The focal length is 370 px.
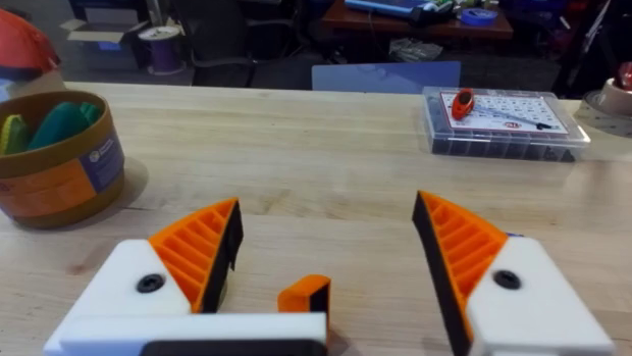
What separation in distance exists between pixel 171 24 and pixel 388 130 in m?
3.019

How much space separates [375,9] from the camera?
1.392 meters

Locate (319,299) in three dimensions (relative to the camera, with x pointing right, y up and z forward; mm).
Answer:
(2, -75, 231)

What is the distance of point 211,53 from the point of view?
1638 millimetres

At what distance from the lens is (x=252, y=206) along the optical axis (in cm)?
42.8

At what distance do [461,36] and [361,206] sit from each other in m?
1.159

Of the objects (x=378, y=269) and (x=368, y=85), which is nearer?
(x=378, y=269)

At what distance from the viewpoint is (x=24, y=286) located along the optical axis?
34.6 cm

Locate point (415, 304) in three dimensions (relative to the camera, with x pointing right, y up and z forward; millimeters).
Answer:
(87, -111, 328)

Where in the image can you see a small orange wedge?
[302, 294]

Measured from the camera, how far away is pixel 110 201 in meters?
0.426

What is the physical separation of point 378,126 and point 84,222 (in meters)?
0.401

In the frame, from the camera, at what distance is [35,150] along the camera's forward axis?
0.337 meters

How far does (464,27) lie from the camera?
1332 mm

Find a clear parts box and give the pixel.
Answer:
(502, 123)

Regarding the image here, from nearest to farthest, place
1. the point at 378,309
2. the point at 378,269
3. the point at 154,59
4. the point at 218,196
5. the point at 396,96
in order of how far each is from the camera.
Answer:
1. the point at 378,309
2. the point at 378,269
3. the point at 218,196
4. the point at 396,96
5. the point at 154,59

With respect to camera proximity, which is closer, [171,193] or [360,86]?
[171,193]

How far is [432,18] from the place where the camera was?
52.04 inches

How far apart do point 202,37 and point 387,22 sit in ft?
2.684
